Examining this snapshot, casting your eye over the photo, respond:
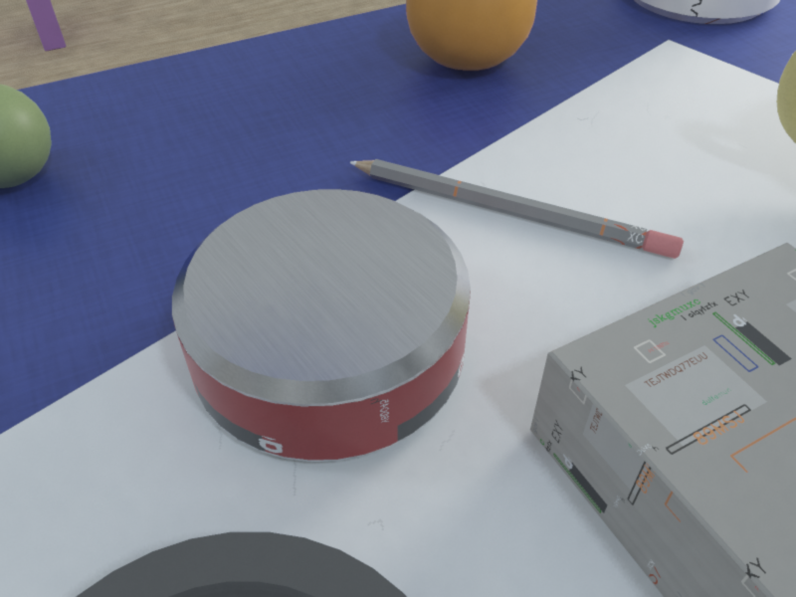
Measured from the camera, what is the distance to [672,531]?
165 millimetres

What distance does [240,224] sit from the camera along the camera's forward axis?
22.2cm

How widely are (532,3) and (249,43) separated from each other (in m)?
0.145

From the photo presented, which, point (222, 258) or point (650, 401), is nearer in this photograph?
point (650, 401)

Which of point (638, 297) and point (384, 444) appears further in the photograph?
point (638, 297)

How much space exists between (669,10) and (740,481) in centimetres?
30.6

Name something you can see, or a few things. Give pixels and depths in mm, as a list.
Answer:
- can [323,323]: 194 mm

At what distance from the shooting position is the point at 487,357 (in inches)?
9.10

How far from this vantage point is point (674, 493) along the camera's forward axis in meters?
0.159

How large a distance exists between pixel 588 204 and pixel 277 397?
0.520 feet

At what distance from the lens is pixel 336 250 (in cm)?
21.4

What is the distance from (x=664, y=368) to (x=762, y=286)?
0.148 feet

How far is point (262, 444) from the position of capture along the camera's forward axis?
0.653 ft

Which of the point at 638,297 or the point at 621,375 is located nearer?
the point at 621,375

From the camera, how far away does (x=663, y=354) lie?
185mm

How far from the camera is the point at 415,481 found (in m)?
0.201

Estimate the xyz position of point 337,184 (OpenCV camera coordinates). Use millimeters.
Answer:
(-24, -46, 294)

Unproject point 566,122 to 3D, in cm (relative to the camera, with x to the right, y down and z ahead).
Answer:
(7.5, -7.8, 32.4)
